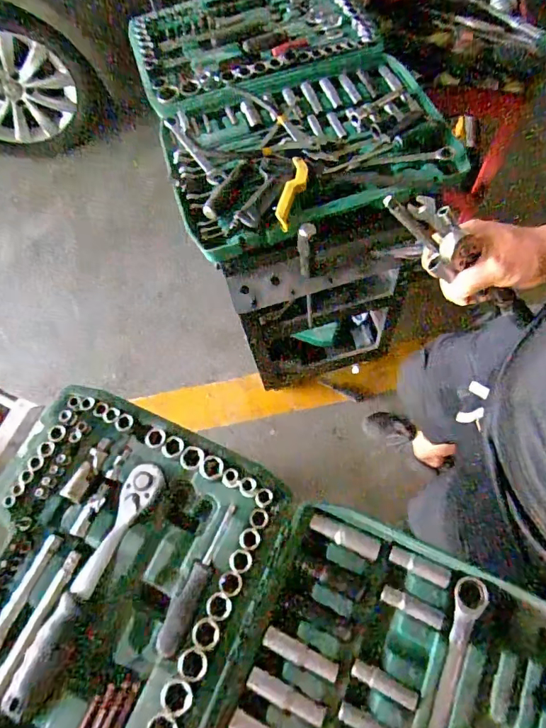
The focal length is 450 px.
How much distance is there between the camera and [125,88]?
1613 mm

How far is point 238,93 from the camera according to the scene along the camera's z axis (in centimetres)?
78.0

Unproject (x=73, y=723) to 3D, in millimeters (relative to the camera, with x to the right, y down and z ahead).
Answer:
(-186, 332, 468)

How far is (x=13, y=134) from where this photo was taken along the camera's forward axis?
187.3 cm

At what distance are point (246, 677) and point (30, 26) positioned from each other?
1.901 meters

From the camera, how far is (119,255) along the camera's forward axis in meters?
1.634

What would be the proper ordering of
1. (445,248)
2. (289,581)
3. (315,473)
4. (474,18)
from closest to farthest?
(445,248), (289,581), (474,18), (315,473)

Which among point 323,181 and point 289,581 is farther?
point 323,181

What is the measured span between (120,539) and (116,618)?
0.239 feet

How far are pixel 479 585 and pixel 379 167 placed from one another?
1.909ft

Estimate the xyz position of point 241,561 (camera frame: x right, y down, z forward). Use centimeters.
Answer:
(-3.2, 20.2, 49.7)

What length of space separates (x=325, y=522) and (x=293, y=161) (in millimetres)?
527

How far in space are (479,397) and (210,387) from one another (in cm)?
105.9

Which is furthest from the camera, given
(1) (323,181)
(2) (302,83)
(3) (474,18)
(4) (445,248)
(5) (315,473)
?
(5) (315,473)

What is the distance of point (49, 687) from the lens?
0.477 m

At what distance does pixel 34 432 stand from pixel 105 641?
0.797 ft

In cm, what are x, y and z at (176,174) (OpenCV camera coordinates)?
(-15.9, -31.8, 73.2)

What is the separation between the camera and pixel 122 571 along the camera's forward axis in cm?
51.2

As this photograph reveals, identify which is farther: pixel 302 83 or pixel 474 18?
pixel 474 18

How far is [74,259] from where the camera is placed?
1650 mm

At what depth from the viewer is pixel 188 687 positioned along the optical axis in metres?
0.466

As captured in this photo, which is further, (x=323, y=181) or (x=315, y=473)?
(x=315, y=473)

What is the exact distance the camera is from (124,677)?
1.584 feet
